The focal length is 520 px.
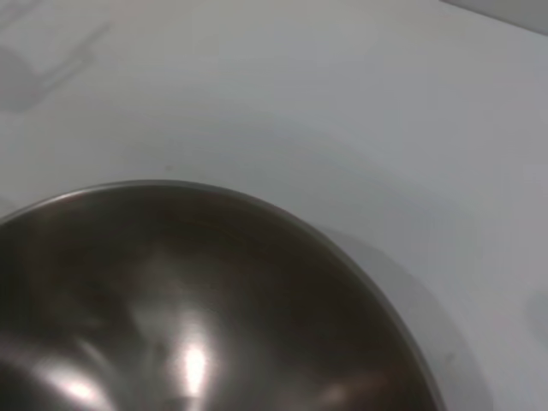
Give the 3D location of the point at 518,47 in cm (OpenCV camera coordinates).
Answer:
(14.2, -9.5, 31.2)

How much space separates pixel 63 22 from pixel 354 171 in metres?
0.217

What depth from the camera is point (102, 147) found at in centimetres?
30.3

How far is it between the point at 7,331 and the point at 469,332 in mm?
211

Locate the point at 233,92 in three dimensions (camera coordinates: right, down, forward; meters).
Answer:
(-0.028, -0.069, 0.311)

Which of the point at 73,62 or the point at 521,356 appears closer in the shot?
the point at 521,356

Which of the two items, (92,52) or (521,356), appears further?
(92,52)

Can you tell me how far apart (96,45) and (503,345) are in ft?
0.953

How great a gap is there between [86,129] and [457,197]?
21.5cm

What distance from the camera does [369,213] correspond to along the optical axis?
0.274 metres

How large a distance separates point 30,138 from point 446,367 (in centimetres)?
26.0

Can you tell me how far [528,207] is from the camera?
0.269 meters

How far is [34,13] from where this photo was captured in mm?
348

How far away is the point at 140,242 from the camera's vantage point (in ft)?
0.800

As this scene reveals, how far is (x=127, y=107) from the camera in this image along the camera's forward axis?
313 millimetres

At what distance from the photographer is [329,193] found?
281mm

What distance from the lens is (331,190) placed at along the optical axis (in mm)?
282

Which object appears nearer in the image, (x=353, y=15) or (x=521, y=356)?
(x=521, y=356)

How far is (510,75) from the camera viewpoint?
0.996ft

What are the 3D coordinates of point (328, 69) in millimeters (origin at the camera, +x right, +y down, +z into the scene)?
(29, -82, 312)

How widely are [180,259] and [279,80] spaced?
130 mm
